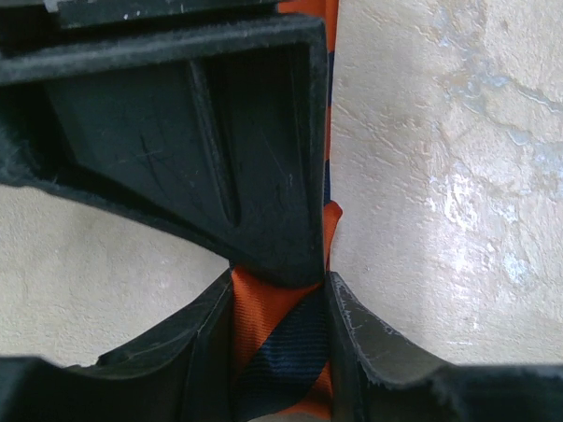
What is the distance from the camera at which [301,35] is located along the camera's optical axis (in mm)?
71

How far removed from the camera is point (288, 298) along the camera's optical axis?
127 mm

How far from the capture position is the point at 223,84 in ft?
0.27

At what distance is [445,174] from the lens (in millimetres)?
158

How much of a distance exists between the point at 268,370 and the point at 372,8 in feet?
0.50

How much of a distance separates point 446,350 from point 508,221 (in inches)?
2.17

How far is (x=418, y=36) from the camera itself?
0.17 metres

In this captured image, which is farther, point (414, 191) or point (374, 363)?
point (414, 191)

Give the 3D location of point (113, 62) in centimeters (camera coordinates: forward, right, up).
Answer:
(7.0, -2.8, 2.5)

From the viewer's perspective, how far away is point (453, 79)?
0.17 metres

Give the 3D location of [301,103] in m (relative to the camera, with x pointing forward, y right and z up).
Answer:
(0.085, 0.004, 0.023)

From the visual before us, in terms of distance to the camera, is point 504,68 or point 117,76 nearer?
point 117,76

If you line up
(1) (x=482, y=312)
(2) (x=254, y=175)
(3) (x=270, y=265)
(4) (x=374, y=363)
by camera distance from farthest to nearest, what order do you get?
(1) (x=482, y=312) > (3) (x=270, y=265) > (2) (x=254, y=175) > (4) (x=374, y=363)

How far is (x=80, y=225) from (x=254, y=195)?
100mm

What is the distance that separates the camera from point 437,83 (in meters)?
0.17

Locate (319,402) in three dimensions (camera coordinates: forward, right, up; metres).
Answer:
(0.126, 0.012, -0.060)

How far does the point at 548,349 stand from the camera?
0.14 metres

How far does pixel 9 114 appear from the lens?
0.262 feet

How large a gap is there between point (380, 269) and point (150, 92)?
10.6 cm

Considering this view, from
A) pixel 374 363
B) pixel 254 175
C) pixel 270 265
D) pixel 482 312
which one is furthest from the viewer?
pixel 482 312

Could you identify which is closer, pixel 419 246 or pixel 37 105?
pixel 37 105

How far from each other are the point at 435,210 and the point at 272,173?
86 mm

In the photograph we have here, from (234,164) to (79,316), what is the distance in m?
0.11
